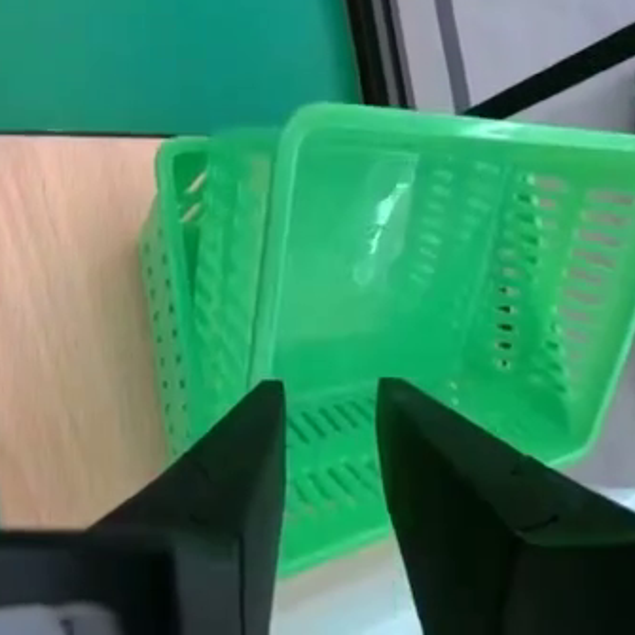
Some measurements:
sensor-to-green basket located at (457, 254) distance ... 242 mm
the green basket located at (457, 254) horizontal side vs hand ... Right
